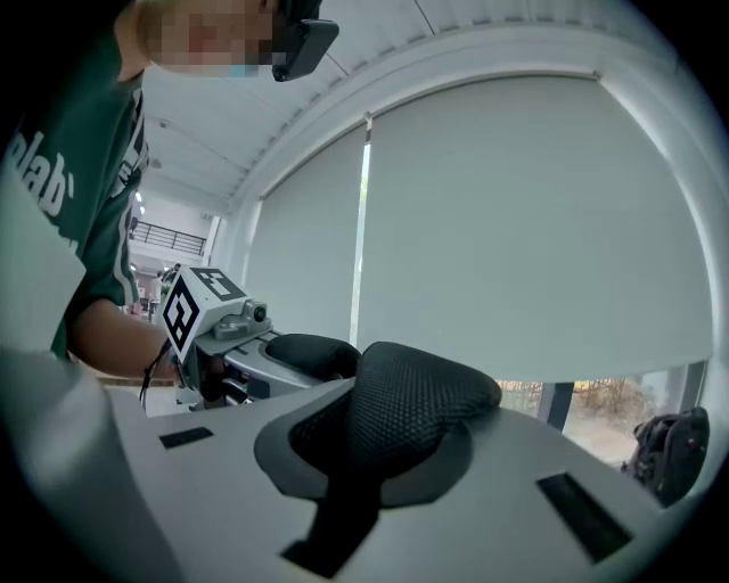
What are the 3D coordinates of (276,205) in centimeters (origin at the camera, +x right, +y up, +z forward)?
(-106.8, 100.1, 172.6)

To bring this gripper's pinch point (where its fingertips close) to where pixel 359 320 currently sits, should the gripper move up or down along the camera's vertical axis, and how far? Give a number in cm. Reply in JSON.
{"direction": "down", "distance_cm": 8.6}

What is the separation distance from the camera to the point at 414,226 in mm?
742

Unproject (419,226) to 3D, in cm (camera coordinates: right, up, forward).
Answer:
(22.7, 29.6, 72.5)

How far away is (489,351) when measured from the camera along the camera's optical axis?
510 millimetres

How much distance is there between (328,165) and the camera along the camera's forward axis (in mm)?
1245

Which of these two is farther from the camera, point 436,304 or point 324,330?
point 324,330

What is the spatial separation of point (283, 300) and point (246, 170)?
2224 millimetres

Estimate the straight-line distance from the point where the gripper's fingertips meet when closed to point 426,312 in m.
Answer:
0.600

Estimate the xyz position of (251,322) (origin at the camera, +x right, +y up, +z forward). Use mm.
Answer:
(-131, -34, 169)

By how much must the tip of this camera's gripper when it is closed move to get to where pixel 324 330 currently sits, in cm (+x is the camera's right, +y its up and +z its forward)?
(-25.3, -17.1, 86.2)

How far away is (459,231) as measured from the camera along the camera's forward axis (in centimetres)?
62.6

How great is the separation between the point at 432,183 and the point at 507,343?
74.7 cm

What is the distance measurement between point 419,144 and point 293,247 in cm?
114.9

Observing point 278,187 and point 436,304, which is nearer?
point 436,304

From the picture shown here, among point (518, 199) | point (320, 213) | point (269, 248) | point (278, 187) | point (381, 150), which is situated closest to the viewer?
point (518, 199)

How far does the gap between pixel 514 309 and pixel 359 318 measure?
652mm

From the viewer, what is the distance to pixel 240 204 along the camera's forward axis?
2123 millimetres

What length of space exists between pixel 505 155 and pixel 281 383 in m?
1.053

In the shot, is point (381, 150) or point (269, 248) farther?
point (269, 248)

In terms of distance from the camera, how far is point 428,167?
0.733 metres

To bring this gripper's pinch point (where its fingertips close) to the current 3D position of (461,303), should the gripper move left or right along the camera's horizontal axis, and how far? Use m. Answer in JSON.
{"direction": "right", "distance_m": 0.349}

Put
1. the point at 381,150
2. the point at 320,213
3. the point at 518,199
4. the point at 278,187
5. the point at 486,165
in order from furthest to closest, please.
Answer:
the point at 278,187 > the point at 320,213 > the point at 381,150 > the point at 486,165 > the point at 518,199

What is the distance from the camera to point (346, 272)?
3.058 feet

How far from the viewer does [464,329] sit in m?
0.571

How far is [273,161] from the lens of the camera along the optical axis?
1.573 metres

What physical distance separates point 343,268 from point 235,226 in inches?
88.18
